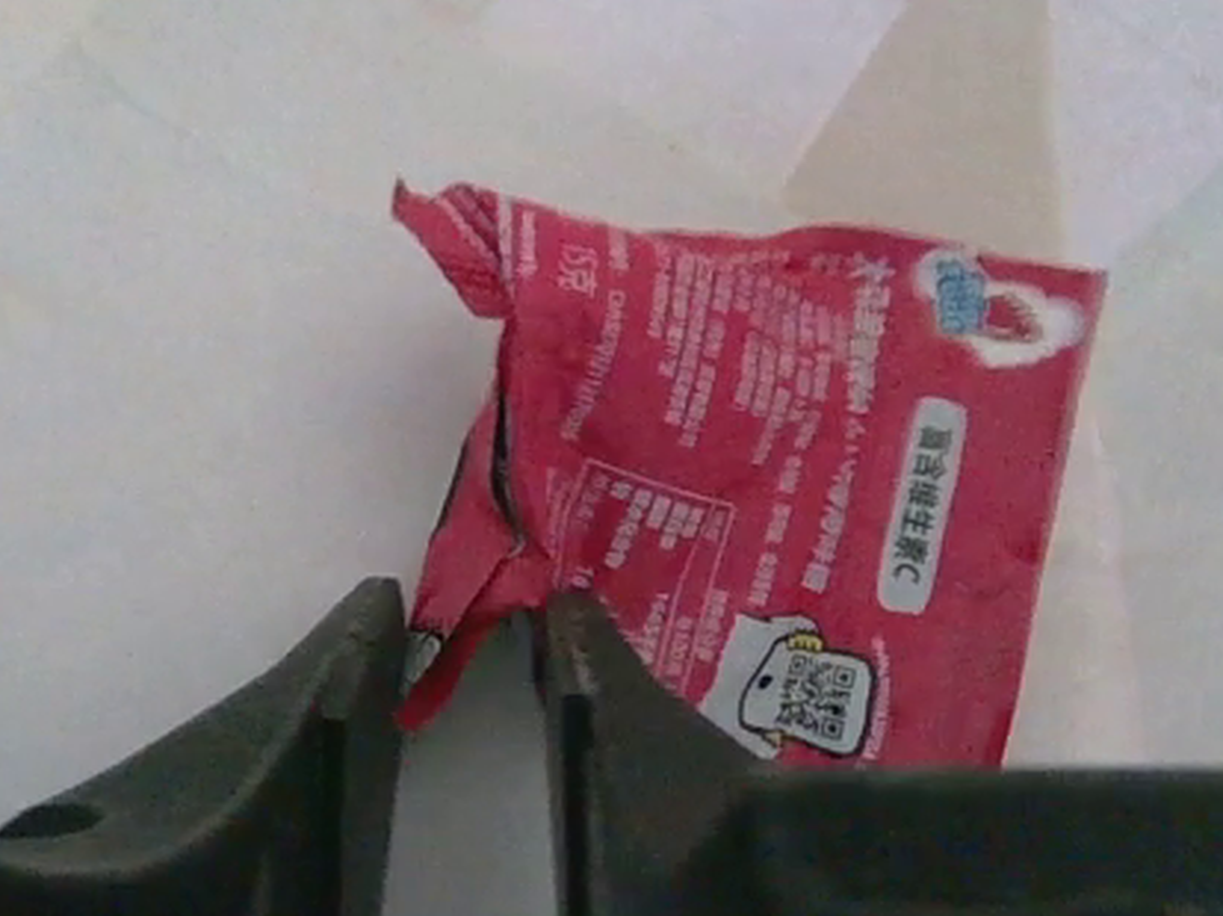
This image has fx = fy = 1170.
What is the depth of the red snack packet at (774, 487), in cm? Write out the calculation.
True size ≈ 7.4 cm
Edge pixels: (462, 458), (1050, 513)
Size in the image = √((1050 − 462)² + (513 − 458)²) = 591 px
Distance from the camera = focal length × true size / size in the image = 1170 × 7.4 / 591 = 14.6 cm
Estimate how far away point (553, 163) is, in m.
0.204
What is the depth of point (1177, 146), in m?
0.287
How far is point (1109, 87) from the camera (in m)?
0.289
